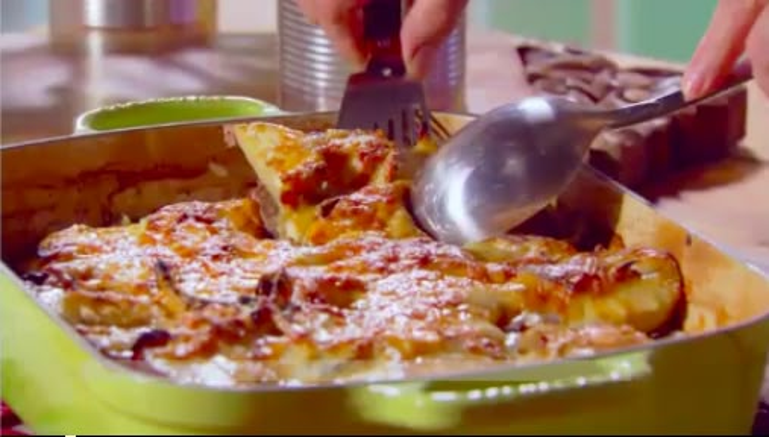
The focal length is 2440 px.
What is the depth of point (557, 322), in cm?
94.7
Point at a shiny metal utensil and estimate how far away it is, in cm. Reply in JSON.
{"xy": [521, 161], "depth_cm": 103.7}
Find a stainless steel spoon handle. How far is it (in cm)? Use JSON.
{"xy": [674, 100], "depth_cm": 105.6}
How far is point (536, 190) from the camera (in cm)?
103.6
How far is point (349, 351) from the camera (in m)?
0.872
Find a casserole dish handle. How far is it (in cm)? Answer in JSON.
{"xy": [490, 390], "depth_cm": 80.5}
